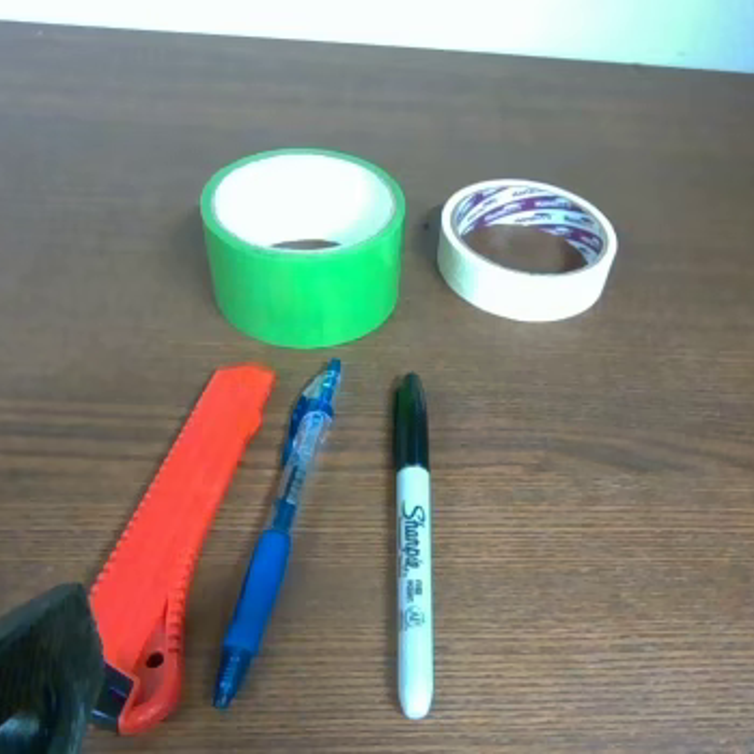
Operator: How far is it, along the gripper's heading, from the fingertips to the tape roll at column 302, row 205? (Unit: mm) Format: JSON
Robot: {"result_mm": 287}
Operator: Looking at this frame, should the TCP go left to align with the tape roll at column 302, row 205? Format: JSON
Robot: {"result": true}
